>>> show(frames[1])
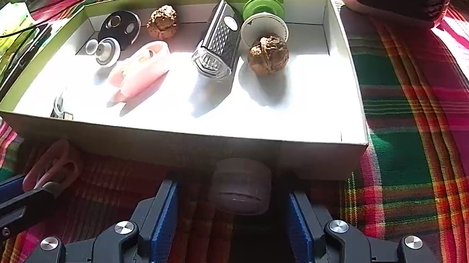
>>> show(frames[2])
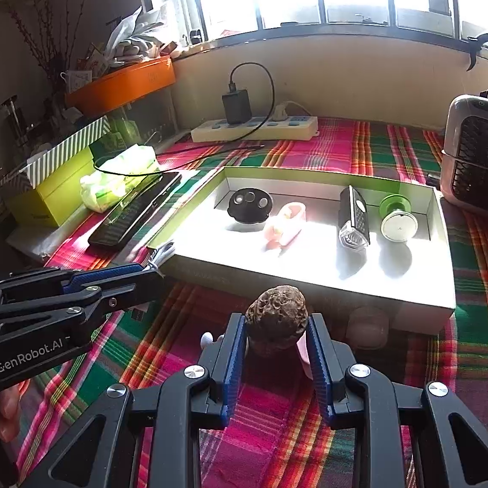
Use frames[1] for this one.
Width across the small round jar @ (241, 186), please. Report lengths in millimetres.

~27 mm

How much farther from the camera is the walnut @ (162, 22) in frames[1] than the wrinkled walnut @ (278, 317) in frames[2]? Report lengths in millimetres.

91 mm

